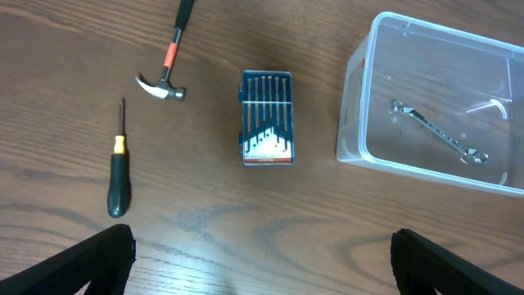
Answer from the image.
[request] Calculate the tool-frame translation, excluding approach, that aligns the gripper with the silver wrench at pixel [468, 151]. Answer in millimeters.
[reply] 317 millimeters to the right, 112 millimeters down
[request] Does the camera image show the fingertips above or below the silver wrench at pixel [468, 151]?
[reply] Below
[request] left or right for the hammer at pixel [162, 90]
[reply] Left
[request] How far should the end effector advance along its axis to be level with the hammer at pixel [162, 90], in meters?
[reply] 0.278 meters
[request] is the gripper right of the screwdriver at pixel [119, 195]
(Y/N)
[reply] Y
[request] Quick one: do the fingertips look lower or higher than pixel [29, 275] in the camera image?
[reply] Higher
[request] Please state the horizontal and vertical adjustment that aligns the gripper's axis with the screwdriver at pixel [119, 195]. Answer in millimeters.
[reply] 174 millimeters to the left, 119 millimeters down
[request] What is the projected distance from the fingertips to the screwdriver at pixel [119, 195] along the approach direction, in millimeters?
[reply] 188 millimeters
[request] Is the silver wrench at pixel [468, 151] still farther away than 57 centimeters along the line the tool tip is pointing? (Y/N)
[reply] N
